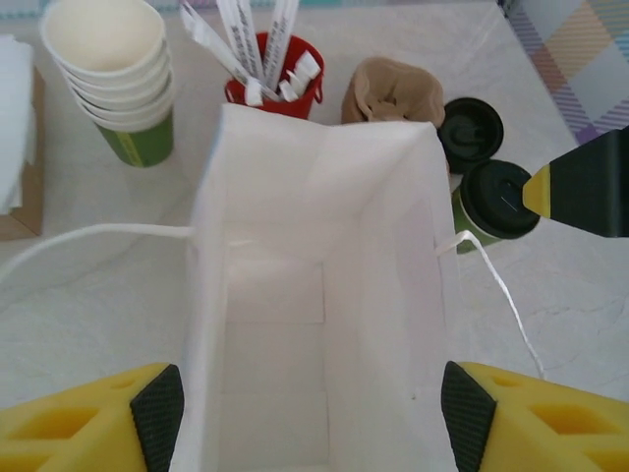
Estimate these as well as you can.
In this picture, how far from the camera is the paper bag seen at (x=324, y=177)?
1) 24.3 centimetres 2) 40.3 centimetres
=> 1
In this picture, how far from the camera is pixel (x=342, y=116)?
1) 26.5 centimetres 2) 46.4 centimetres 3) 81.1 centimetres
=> 2
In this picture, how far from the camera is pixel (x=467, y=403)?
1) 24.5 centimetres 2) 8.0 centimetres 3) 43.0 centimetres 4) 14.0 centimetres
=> 2
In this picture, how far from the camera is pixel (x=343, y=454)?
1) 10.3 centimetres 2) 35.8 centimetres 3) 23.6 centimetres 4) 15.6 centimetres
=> 2
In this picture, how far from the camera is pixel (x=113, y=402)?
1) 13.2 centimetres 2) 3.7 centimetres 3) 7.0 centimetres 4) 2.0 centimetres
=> 3
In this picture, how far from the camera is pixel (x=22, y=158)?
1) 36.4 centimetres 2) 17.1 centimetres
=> 1
